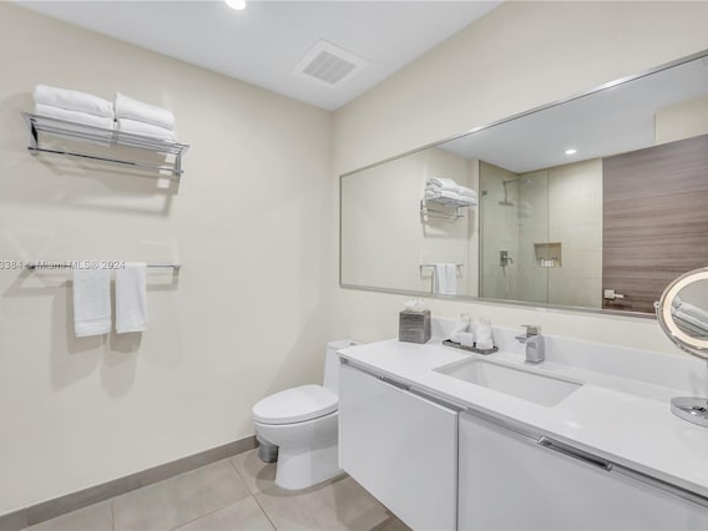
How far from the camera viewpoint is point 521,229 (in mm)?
1487

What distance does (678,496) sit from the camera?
654 millimetres

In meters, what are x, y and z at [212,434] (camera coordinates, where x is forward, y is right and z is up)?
(2.14, -0.87, -1.04)

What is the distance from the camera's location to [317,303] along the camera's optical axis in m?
2.60

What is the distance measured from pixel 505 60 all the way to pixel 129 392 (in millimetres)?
2497

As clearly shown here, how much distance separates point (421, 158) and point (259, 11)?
3.47 ft

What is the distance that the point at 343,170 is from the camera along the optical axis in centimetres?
255

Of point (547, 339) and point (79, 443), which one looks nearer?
point (547, 339)

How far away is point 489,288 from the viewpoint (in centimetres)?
161

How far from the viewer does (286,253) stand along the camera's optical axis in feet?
7.96

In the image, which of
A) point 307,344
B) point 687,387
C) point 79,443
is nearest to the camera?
point 687,387

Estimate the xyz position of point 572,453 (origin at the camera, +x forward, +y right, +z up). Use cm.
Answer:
(80, 52, -44)

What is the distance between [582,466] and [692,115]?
1118mm

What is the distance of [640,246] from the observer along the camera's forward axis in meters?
1.15

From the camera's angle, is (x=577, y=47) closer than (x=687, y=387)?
No

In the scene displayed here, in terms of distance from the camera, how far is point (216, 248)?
215cm

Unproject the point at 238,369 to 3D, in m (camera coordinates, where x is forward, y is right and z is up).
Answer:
(2.23, -0.74, -0.67)

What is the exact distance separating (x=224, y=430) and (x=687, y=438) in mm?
2207

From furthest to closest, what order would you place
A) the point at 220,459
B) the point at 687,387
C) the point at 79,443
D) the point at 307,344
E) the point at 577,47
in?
the point at 307,344 > the point at 220,459 > the point at 79,443 > the point at 577,47 > the point at 687,387

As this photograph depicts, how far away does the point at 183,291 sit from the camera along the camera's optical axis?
204 centimetres

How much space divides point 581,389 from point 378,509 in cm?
118

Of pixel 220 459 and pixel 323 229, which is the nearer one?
pixel 220 459

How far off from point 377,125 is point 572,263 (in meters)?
1.48
